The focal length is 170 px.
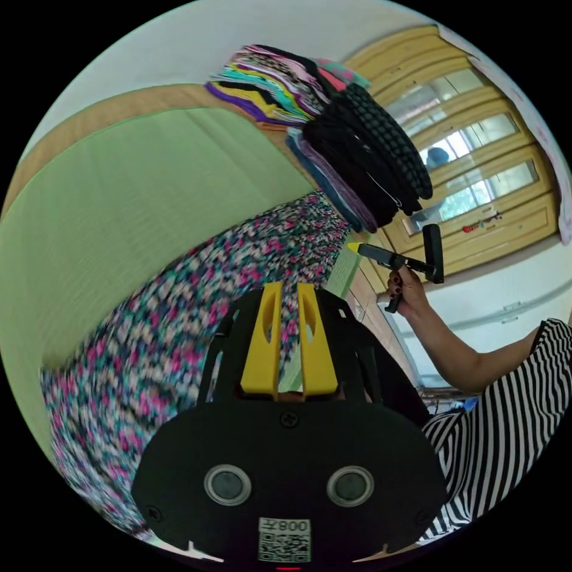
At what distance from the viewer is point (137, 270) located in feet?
0.606

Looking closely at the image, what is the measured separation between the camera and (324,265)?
38.3 cm

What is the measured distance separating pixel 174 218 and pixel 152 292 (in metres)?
0.125

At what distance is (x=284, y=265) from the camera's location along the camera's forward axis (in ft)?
1.043

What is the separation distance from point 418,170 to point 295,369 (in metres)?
0.560

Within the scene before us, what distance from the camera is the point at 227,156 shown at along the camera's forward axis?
322 millimetres

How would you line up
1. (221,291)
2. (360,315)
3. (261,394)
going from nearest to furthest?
(261,394)
(221,291)
(360,315)

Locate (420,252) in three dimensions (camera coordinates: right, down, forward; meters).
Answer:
(1.051, -0.270, 1.078)

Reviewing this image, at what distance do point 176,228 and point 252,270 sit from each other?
0.143m

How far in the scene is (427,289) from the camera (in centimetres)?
120.6

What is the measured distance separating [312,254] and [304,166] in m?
0.335

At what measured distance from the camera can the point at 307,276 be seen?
342 millimetres

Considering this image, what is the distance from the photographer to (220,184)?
294 mm

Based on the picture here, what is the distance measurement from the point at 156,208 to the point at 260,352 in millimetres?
289

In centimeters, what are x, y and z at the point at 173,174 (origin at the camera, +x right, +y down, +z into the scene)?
(-21.2, -21.0, 24.1)

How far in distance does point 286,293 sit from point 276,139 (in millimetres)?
531

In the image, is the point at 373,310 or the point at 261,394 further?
the point at 373,310

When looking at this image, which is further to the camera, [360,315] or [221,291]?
[360,315]

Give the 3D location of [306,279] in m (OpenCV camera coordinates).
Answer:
(0.041, -0.014, 0.339)

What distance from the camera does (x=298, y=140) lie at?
0.402m

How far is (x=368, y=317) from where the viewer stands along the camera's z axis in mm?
1448

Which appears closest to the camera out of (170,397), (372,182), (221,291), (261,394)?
(261,394)

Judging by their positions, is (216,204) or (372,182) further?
(372,182)
